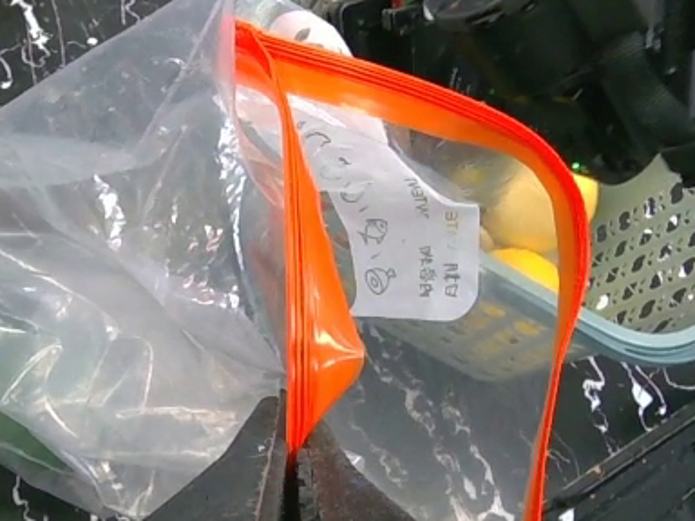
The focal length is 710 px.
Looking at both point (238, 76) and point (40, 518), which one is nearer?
point (238, 76)

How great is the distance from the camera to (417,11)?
354mm

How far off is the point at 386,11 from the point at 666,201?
220 millimetres

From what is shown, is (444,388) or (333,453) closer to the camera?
(333,453)

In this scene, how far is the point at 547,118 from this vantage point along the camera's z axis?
29.8 centimetres

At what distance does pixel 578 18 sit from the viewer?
263 millimetres

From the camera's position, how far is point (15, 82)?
1.611ft

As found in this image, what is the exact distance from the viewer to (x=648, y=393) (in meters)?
0.546

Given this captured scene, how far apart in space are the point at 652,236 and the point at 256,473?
0.416m

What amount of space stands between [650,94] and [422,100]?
0.145 m

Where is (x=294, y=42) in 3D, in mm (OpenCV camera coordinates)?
(-12, -46, 155)

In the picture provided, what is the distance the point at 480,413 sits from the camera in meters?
0.498

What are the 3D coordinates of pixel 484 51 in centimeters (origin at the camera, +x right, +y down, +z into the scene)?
(5.0, -7.7, 27.3)

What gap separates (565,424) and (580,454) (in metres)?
0.024

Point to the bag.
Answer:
(96, 248)

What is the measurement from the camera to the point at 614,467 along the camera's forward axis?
514mm

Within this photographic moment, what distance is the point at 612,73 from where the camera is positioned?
273mm

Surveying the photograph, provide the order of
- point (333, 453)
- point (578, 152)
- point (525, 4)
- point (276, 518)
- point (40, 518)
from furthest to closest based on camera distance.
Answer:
point (40, 518)
point (578, 152)
point (525, 4)
point (333, 453)
point (276, 518)
